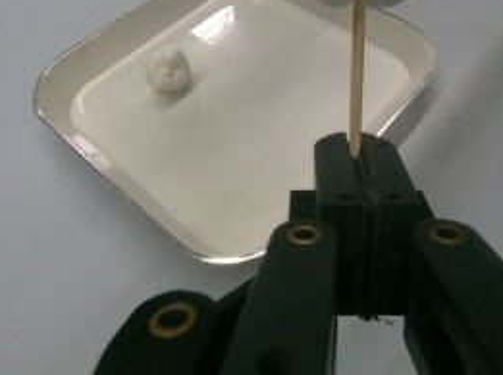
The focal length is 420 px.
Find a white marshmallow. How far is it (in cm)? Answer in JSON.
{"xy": [164, 66], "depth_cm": 19.8}
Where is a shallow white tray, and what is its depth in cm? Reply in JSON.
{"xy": [199, 150], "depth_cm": 19.2}
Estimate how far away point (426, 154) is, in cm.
18.9
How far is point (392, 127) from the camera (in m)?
0.20
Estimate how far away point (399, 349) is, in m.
0.14
